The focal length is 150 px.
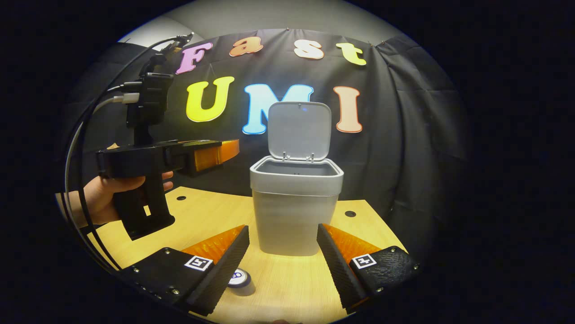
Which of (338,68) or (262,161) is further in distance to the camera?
(338,68)

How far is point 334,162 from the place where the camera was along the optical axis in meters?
0.704

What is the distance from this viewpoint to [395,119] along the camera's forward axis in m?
0.632

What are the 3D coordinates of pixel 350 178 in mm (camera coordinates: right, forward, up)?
(361, 722, -79)

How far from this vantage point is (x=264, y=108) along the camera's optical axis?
632 mm

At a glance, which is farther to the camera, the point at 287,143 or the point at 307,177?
the point at 287,143

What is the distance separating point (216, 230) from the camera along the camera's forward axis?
16.07 inches

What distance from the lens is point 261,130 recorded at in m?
0.653

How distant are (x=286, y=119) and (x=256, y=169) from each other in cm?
20.4

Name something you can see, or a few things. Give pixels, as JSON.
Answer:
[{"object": "pop can", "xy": [240, 280]}]

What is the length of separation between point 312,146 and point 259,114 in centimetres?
35.5

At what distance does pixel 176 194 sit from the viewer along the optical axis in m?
0.616

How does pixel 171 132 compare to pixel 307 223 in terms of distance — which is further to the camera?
pixel 171 132

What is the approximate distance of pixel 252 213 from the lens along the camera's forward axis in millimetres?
551

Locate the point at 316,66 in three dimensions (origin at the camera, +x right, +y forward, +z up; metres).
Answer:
(0.178, 0.600, 0.628)

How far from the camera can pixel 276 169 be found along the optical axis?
1.466ft

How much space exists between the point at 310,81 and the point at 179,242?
970mm

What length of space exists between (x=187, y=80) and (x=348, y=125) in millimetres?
1007
